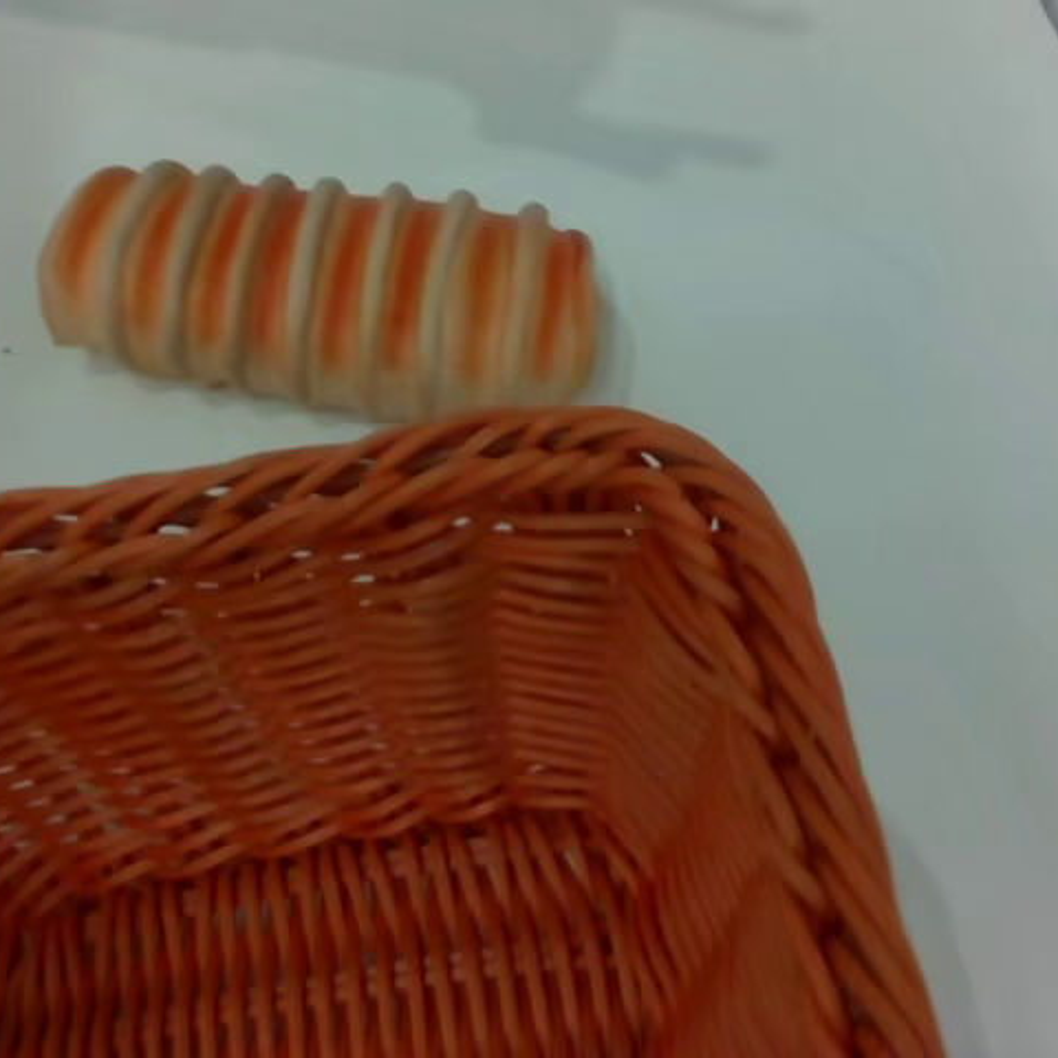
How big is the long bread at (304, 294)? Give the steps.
Real size ≈ 13.6 cm
Opposite edges: (41, 267), (600, 325)
Size in pixels = sqrt((600 - 41)^2 + (325 - 267)^2) = 562 px
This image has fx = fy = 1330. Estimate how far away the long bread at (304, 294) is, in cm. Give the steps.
Depth = focal length * real size / size in pixels = 1330 * 13.6 / 562 = 32.2 cm
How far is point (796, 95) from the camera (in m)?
0.425
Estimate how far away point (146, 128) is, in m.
0.409
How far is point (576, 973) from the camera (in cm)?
26.1
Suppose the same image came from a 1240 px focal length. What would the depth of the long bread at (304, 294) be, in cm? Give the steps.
Depth = focal length * real size / size in pixels = 1240 * 13.6 / 562 = 30.0 cm
